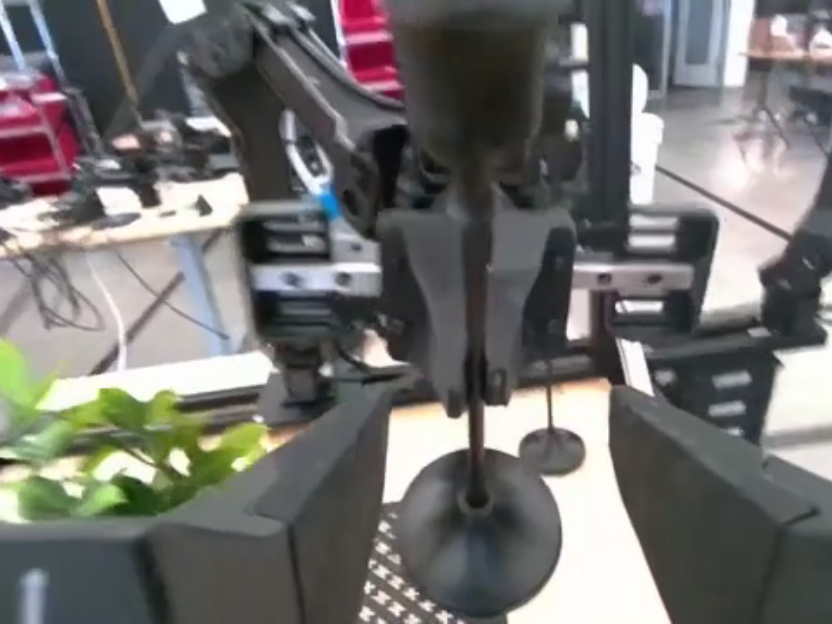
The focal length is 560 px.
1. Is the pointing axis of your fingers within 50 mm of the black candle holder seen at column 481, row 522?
No
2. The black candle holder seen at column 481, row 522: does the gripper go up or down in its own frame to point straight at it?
Down
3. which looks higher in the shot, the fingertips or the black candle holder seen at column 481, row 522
The fingertips
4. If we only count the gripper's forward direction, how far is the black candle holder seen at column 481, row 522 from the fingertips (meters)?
0.10 m
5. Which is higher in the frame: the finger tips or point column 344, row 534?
The finger tips
